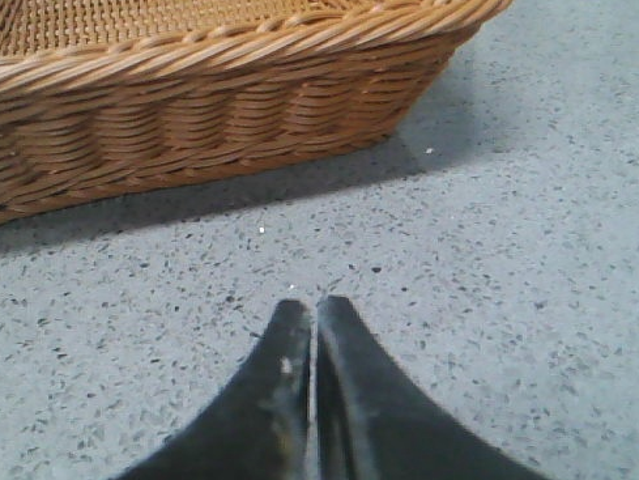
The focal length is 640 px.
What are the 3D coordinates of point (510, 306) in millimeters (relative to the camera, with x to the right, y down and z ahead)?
(53, 18, 183)

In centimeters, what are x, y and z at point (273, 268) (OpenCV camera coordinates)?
(-1.4, 0.9, 20.1)

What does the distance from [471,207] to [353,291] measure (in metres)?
0.056

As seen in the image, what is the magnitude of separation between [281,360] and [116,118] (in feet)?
0.432

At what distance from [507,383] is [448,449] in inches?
4.06

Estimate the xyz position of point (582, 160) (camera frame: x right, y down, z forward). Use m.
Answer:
(0.096, -0.029, 0.237)

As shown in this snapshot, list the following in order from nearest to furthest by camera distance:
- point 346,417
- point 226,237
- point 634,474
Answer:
point 346,417 → point 634,474 → point 226,237

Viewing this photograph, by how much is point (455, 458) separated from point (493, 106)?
23.0 centimetres

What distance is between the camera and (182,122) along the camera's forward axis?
0.670 feet

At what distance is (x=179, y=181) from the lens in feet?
0.762

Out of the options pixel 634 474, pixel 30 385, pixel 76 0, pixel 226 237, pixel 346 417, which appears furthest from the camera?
pixel 76 0

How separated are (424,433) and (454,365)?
102mm

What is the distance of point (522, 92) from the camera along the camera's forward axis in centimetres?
28.1

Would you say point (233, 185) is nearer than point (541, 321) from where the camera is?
No

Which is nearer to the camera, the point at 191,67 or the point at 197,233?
the point at 191,67

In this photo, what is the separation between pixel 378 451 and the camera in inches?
2.61

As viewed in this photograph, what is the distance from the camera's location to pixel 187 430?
71 mm

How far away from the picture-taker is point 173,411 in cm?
16.3

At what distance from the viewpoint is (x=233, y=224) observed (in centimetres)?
22.0

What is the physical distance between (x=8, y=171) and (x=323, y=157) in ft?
0.359

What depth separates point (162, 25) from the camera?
13.57 inches

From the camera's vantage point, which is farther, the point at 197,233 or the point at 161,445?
the point at 197,233

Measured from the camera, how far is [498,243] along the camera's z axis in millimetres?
204
